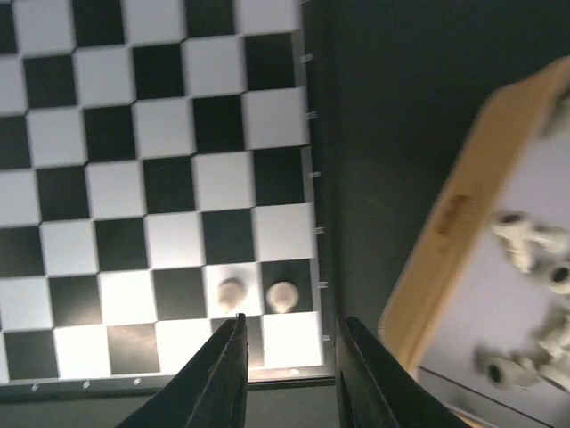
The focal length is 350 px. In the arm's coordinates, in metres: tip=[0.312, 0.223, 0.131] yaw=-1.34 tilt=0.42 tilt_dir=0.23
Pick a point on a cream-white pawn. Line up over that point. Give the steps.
Cream-white pawn: at (281, 298)
Where the gripper would land: (289, 266)
Offset right in the image: about -0.004 m
Offset up in the image: about -0.018 m
Image right, in the arm's axes = (cos(yaw), sin(yaw)) = (cos(-1.34), sin(-1.34)) = (0.229, -0.973)
Image up, in the arm's axes = (-sin(yaw), cos(yaw)) = (0.973, 0.229)
Move = offset right * image right + offset up * image up = -0.004 * (0.229, -0.973) + (-0.018) * (0.973, 0.229) = (-0.018, 0.000) m
Goal = tip + move = (0.312, 0.223) + (-0.018, 0.000) = (0.294, 0.223) m
Distance to move = sqrt((-0.018)^2 + 0.000^2) = 0.018 m
Lined up to begin with (within 0.02 m)? 0.018 < 0.02, so yes
